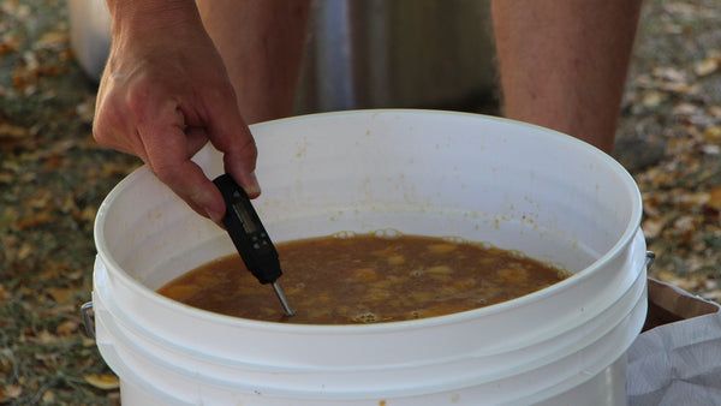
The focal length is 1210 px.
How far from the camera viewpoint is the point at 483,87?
9.12 ft

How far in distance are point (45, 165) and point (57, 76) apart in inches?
19.8

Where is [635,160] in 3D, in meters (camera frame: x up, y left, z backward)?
(0.09, -0.57, -2.51)

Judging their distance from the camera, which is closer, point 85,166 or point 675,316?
point 675,316

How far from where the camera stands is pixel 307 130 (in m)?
1.35

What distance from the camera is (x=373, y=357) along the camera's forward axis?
0.90 meters

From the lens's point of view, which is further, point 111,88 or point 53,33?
point 53,33

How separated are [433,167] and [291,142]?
167 mm

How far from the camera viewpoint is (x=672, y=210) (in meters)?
2.34

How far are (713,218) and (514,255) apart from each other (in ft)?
3.58

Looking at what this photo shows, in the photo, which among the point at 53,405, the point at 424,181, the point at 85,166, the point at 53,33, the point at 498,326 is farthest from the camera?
the point at 53,33

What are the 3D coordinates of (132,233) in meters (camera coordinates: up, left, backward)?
(-0.03, 0.23, -1.22)

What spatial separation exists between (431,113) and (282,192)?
198 mm

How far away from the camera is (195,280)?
130 cm

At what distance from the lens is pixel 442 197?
141 cm

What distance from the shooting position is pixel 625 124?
2.67 meters

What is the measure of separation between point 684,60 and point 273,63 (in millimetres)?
1588

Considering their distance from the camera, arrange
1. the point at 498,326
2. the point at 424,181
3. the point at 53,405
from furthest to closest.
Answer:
the point at 53,405
the point at 424,181
the point at 498,326

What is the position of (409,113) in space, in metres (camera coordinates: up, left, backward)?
(0.10, -0.06, -1.37)

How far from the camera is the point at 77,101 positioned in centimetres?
292

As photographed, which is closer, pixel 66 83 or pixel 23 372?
pixel 23 372

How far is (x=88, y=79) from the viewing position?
3.02 metres

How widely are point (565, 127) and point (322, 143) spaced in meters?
0.37
